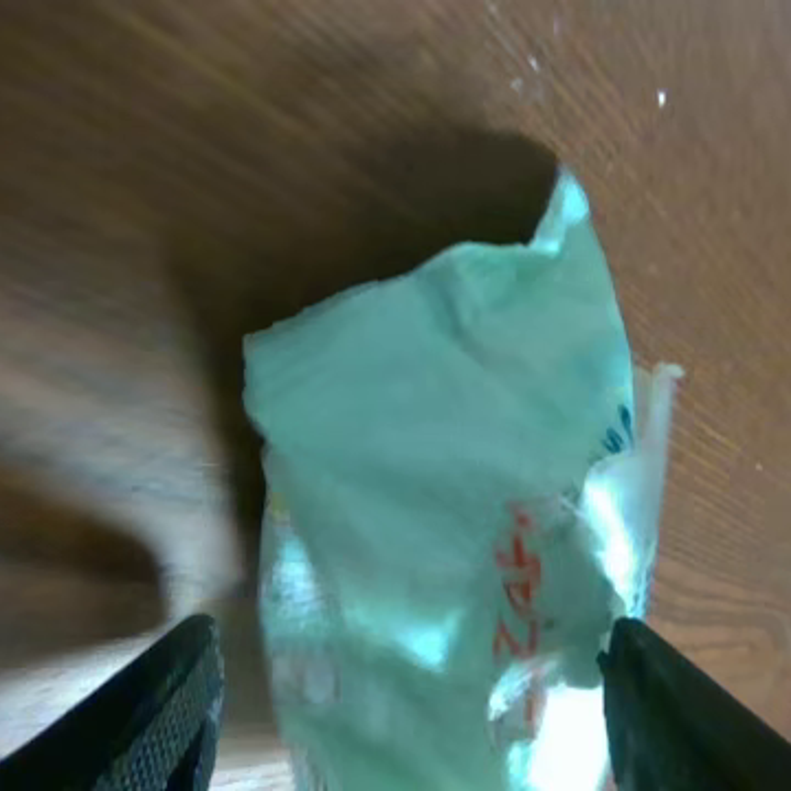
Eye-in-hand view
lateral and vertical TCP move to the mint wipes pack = Right: 0.7 cm and up: 3.0 cm.
